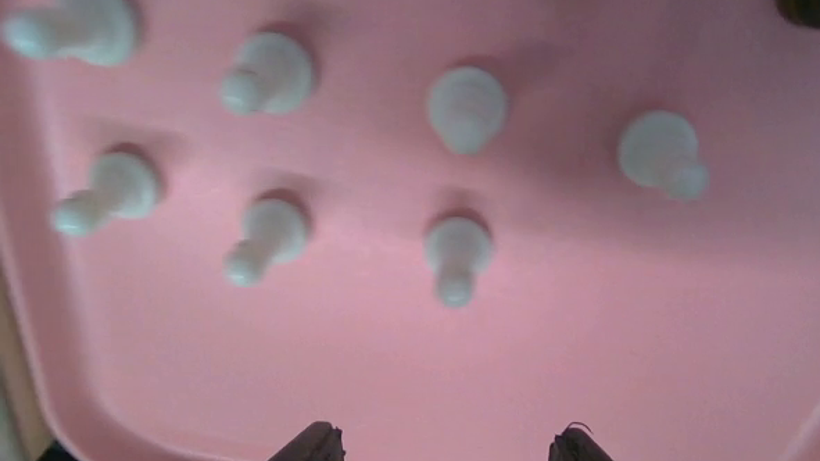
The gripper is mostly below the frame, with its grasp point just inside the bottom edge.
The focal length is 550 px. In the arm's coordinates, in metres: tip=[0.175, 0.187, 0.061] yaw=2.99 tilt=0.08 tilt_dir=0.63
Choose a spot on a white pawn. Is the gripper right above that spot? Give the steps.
White pawn: pixel (90, 25)
Where the gripper would land: (463, 303)
Gap right in the image ≈ -0.071 m
Gap up in the image ≈ 0.066 m
Image right, in the arm's axes = (cos(yaw), sin(yaw)) = (cos(2.99), sin(2.99)) = (-0.989, 0.151)
Image up, in the arm's axes = (-sin(yaw), cos(yaw)) = (-0.151, -0.989)
Move = gap right · image right + gap up · image up = -0.071 · (-0.989, 0.151) + 0.066 · (-0.151, -0.989) = (0.060, -0.076) m
Target = tip + move = (0.175, 0.187) + (0.060, -0.076) = (0.235, 0.111) m
Distance to move = √(0.060² + (-0.076)²) = 0.097 m
Lined up (within 0.02 m)? 0.097 ≥ 0.02, so no
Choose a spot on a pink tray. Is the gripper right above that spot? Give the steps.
Pink tray: pixel (711, 331)
Where the gripper would land: (463, 303)
Gap right in the image ≈ 0.064 m
Gap up in the image ≈ -0.006 m
Image right, in the arm's axes = (cos(yaw), sin(yaw)) = (cos(2.99), sin(2.99)) = (-0.989, 0.151)
Image up, in the arm's axes = (-sin(yaw), cos(yaw)) = (-0.151, -0.989)
Move = gap right · image right + gap up · image up = 0.064 · (-0.989, 0.151) + (-0.006) · (-0.151, -0.989) = (-0.062, 0.016) m
Target = tip + move = (0.175, 0.187) + (-0.062, 0.016) = (0.113, 0.203) m
Distance to move = √((-0.062)² + 0.016²) = 0.064 m
Lined up (within 0.02 m)? 0.064 ≥ 0.02, so no
